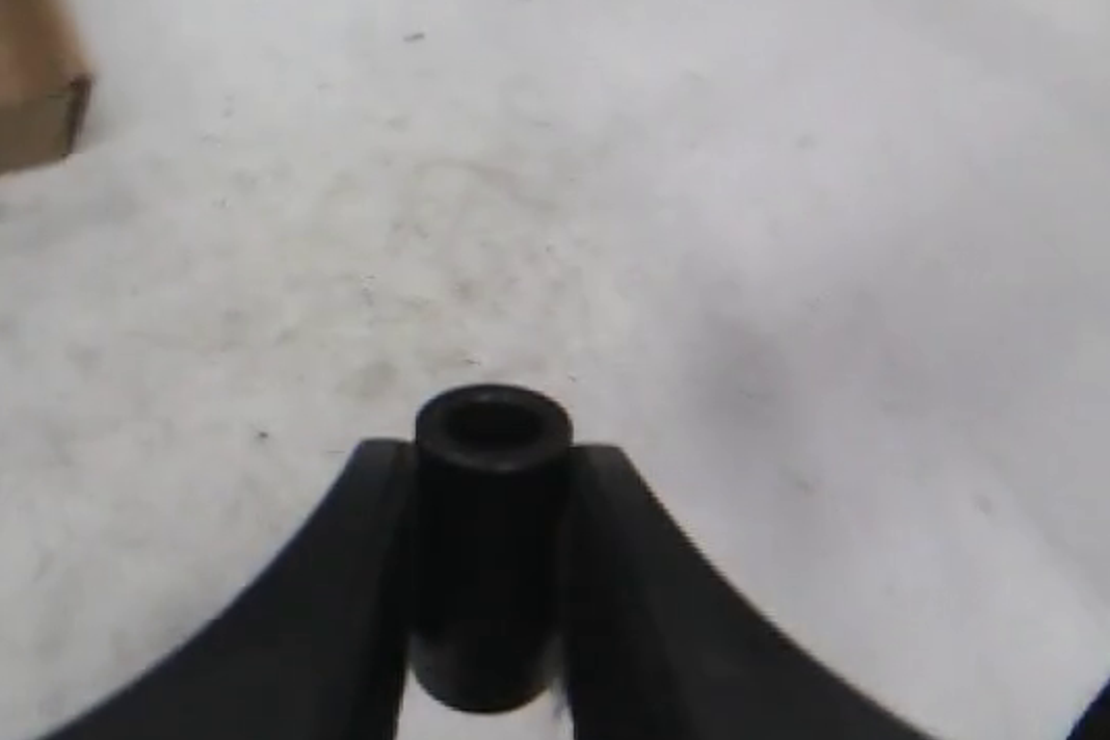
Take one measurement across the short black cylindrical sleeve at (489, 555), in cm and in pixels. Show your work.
Physical size ~ 3.6 cm
Edges: (484, 714), (496, 386)
Apparent size = sqrt((496 - 484)**2 + (714 - 386)**2) = 328 px
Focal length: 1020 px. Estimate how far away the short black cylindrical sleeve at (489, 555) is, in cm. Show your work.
Depth = focal length * physical size / apparent size = 1020 * 3.6 / 328 = 11.2 cm
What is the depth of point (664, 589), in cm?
8.5
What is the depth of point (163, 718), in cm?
6.5
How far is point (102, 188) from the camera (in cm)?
36.0
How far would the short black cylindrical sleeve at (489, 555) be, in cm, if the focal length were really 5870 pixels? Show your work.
Depth = focal length * physical size / apparent size = 5870 * 3.6 / 328 = 64.4 cm
